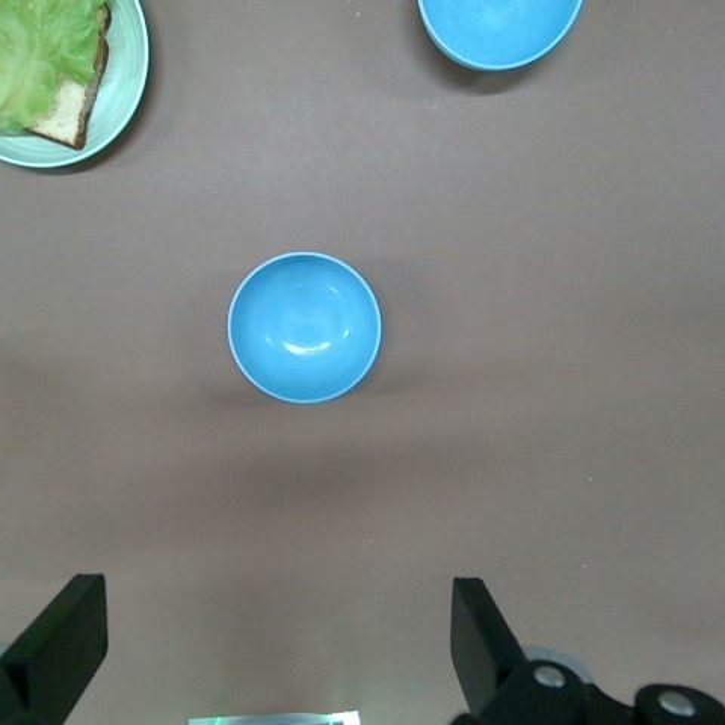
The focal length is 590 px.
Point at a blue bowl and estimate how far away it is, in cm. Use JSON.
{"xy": [305, 316], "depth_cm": 54.7}
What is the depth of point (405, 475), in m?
0.596
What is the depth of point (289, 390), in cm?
53.4
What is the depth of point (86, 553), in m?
0.617
